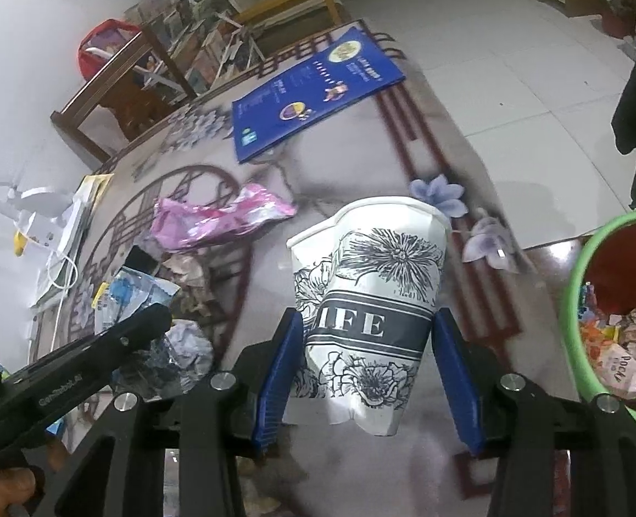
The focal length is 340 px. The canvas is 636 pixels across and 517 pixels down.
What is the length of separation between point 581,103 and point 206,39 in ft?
5.86

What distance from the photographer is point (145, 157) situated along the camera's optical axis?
25.12 inches

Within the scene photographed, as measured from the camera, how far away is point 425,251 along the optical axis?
0.12 metres

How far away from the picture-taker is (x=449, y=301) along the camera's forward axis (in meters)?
0.25

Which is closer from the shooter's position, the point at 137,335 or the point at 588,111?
the point at 137,335

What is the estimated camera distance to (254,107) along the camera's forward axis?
0.50m

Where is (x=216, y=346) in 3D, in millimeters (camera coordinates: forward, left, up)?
(331, 107, -91)

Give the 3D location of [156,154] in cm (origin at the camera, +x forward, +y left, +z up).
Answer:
(61.5, 33.9, 20.3)

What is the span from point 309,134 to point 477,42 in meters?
1.79

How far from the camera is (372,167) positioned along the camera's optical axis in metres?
0.35

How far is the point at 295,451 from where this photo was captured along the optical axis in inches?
9.75

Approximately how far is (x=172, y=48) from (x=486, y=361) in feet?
5.05

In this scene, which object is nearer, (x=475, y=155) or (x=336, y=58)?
(x=475, y=155)

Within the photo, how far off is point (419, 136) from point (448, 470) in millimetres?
324

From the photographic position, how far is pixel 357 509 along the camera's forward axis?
0.675 ft

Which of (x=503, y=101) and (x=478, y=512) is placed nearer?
(x=478, y=512)

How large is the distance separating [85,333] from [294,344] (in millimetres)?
528

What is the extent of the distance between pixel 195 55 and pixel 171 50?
0.13 meters

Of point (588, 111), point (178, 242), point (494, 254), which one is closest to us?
point (494, 254)

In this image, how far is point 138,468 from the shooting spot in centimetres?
5.8

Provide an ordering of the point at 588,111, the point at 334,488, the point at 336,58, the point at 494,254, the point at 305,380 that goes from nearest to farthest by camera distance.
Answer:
the point at 305,380 → the point at 334,488 → the point at 494,254 → the point at 336,58 → the point at 588,111

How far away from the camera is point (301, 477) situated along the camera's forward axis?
23.5 centimetres

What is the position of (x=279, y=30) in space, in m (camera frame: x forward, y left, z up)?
(1.714, 0.281, 1.370)
